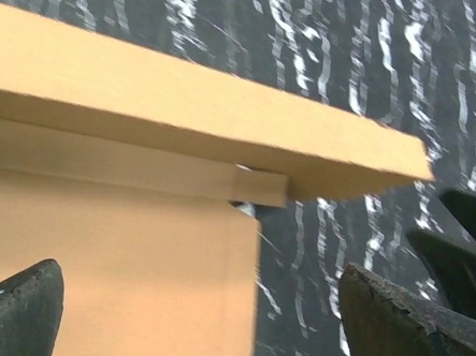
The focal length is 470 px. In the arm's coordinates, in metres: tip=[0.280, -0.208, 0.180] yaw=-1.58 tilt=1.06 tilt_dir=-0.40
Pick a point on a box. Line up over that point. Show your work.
Box: at (83, 241)
Where the gripper would land: (50, 254)
Error right in the image ~ 0.020 m
Error up in the image ~ 0.008 m
Image right, in the arm's axes = (cos(yaw), sin(yaw)) = (cos(-1.58), sin(-1.58)) = (-0.009, -1.000)
Image up, in the arm's axes = (-sin(yaw), cos(yaw)) = (1.000, -0.009)
Move = error right * image right + error up * image up = 0.020 * (-0.009, -1.000) + 0.008 * (1.000, -0.009) = (0.008, -0.020) m
Target = tip + move = (0.280, -0.208) + (0.008, -0.020) = (0.288, -0.228) m
Distance to move = sqrt(0.008**2 + (-0.020)**2) = 0.022 m
Lined up already (within 0.02 m)? 0.022 >= 0.02, so no
